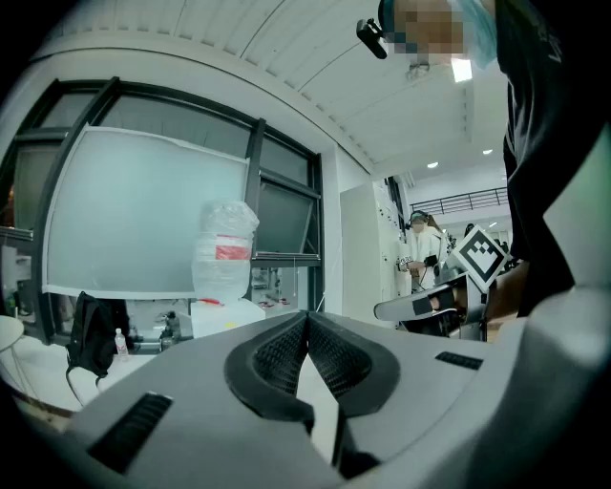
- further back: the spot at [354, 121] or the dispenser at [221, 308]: spot at [354, 121]
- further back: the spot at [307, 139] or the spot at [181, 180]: spot at [307, 139]
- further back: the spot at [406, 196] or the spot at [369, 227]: spot at [406, 196]
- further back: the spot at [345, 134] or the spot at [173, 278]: spot at [345, 134]
